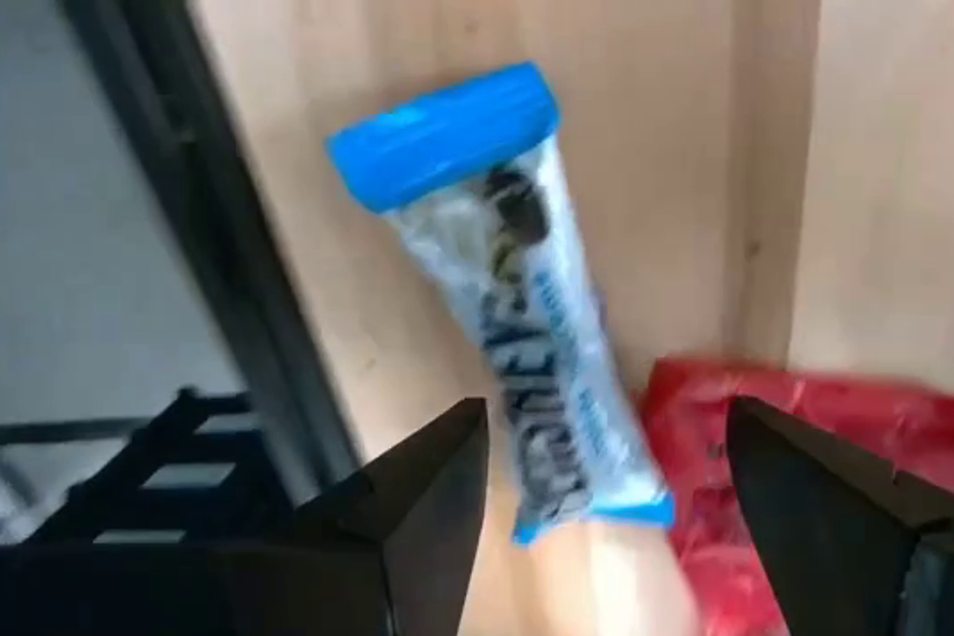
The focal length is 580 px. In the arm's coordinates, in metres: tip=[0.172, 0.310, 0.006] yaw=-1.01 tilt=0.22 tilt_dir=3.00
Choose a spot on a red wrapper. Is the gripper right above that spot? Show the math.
Red wrapper: pixel (890, 422)
Going straight down, the gripper lands at: (618, 420)
Offset right in the picture ≈ 0.054 m
Offset up in the picture ≈ -0.003 m
Picture right, in the arm's axes = (cos(yaw), sin(yaw)) = (cos(-1.01), sin(-1.01)) = (0.532, -0.847)
Picture up, in the arm's axes = (-sin(yaw), cos(yaw)) = (0.847, 0.532)
Move = offset right × picture right + offset up × picture up = 0.054 × (0.532, -0.847) + (-0.003) × (0.847, 0.532) = (0.026, -0.047) m
New position = tip + move = (0.172, 0.310) + (0.026, -0.047) = (0.198, 0.263) m
Length of the move = √(0.026² + (-0.047)²) = 0.054 m
Lined up (within 0.02 m)? 0.054 ≥ 0.02, so no
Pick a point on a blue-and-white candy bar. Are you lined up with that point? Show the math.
Blue-and-white candy bar: pixel (517, 340)
Going straight down, the gripper lands at: (618, 420)
Offset right in the picture ≈ -0.017 m
Offset up in the picture ≈ 0.018 m
Picture right, in the arm's axes = (cos(yaw), sin(yaw)) = (cos(-1.01), sin(-1.01)) = (0.532, -0.847)
Picture up, in the arm's axes = (-sin(yaw), cos(yaw)) = (0.847, 0.532)
Move = offset right × picture right + offset up × picture up = -0.017 × (0.532, -0.847) + 0.018 × (0.847, 0.532) = (0.006, 0.024) m
New position = tip + move = (0.172, 0.310) + (0.006, 0.024) = (0.178, 0.334) m
Length of the move = √(0.006² + 0.024²) = 0.025 m
Lined up (within 0.02 m)? 0.025 ≥ 0.02, so no
